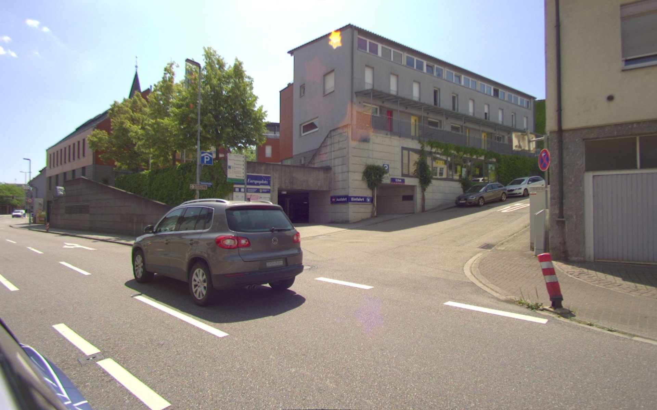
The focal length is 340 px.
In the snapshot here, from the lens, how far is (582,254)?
26.8ft

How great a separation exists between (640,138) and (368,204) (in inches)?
592

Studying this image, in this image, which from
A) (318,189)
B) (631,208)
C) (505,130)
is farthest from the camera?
(505,130)

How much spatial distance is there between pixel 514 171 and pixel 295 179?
2252 centimetres

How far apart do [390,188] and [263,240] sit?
78.2 feet

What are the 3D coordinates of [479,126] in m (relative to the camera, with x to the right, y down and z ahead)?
(14.85, -7.11, 32.41)

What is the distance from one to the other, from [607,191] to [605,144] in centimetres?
110

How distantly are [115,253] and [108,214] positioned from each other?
1366 cm

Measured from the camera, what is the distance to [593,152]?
8.32 meters

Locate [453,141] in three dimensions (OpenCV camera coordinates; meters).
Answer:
(11.54, -5.39, 30.23)

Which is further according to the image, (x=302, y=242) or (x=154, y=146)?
(x=154, y=146)

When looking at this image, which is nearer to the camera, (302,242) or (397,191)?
(302,242)

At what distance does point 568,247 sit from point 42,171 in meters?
65.1

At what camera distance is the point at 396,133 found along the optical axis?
23.6 m

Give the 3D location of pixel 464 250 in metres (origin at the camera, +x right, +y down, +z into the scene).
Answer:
(4.33, 1.39, 10.49)

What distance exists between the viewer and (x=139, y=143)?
2807 cm

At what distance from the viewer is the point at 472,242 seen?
11.8 meters

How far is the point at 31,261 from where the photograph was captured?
10.2m

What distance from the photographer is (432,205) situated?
25.7 m

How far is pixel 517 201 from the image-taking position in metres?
23.0

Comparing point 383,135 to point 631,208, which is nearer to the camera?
point 631,208

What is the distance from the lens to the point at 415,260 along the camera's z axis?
9.37 metres

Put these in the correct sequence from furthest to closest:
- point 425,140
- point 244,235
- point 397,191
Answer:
point 397,191 > point 425,140 > point 244,235
